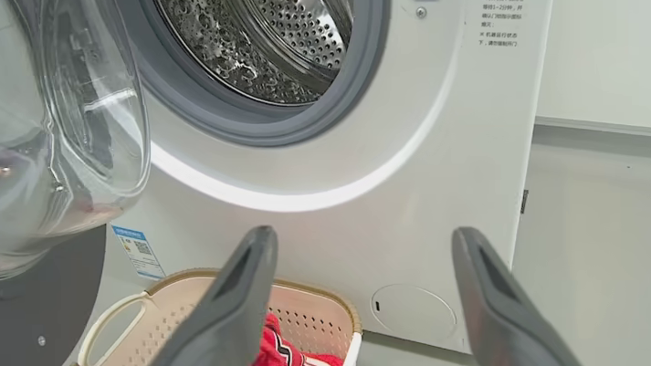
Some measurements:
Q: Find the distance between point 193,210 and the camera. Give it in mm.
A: approximately 587 mm
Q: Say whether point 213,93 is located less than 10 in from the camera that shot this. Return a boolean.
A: false
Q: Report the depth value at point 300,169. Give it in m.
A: approximately 0.509 m
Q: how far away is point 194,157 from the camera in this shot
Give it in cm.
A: approximately 56.5 cm
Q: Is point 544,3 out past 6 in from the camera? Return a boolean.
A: true
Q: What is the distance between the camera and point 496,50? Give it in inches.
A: approximately 13.8 in
